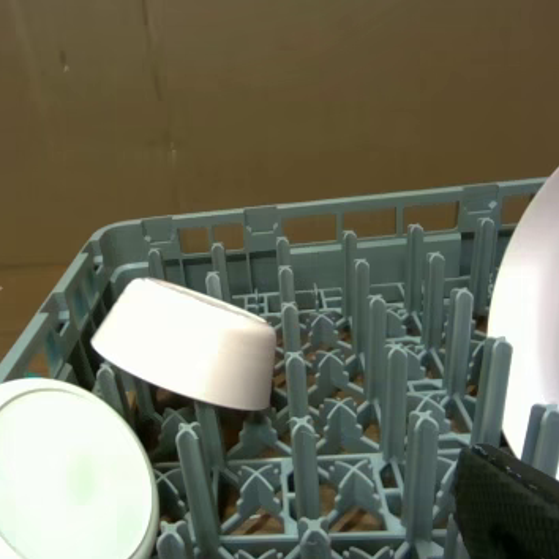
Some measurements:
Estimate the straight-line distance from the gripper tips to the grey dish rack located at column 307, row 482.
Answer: 16.3 centimetres away.
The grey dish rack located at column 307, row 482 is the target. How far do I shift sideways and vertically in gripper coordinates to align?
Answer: You'd move 4.3 centimetres right and 11.4 centimetres down.
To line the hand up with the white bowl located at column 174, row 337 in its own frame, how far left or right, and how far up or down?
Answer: You'd move 2.2 centimetres left and 7.0 centimetres down.
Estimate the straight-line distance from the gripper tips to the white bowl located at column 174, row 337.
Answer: 18.2 centimetres away.
